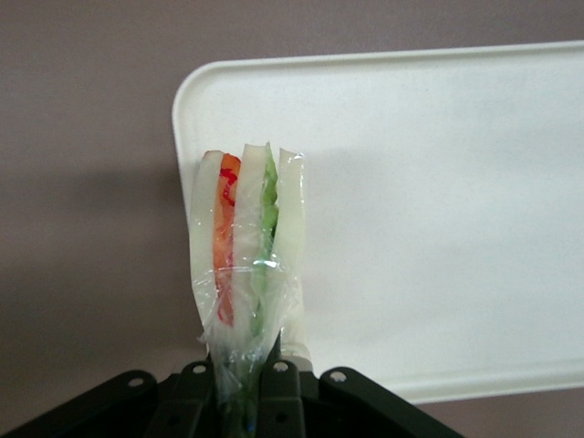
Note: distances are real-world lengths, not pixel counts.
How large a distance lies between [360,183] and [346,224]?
0.032m

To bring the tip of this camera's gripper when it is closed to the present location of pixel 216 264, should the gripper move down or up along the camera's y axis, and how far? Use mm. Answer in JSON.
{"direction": "up", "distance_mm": 37}

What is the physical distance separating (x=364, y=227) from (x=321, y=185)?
0.045 meters

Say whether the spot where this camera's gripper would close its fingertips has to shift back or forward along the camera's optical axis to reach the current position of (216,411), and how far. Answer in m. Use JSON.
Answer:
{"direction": "back", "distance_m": 0.049}

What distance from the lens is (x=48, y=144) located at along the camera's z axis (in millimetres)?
234

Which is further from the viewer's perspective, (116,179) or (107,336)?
(107,336)

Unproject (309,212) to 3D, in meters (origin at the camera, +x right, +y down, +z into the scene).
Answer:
(0.011, -0.008, 0.256)

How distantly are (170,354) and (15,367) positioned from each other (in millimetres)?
119

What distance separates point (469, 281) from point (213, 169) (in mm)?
226

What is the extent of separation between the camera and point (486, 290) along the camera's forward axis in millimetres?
283

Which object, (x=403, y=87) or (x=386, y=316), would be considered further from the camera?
(x=386, y=316)

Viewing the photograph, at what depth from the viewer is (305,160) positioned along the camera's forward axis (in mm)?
246

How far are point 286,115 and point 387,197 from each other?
3.64 inches

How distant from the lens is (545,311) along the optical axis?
292 millimetres

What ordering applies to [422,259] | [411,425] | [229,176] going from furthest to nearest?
[422,259], [229,176], [411,425]

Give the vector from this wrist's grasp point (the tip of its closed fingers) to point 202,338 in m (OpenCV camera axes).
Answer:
(-0.055, 0.031, 0.094)

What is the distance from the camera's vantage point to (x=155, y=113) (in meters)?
0.233

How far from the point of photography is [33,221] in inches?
9.73

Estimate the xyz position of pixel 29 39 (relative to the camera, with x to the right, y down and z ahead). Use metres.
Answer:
(-0.163, -0.113, 0.218)

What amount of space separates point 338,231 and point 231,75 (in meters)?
0.130

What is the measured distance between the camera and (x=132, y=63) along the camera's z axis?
22.5 centimetres

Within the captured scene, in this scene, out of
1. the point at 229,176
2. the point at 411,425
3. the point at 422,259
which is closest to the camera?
the point at 411,425

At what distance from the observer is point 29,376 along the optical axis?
28.0 centimetres

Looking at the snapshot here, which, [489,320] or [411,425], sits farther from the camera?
[489,320]

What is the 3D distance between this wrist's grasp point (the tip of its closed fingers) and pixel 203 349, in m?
0.141

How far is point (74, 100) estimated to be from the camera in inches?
8.98

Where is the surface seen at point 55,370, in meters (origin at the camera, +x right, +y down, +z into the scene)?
(-0.190, 0.116, 0.279)
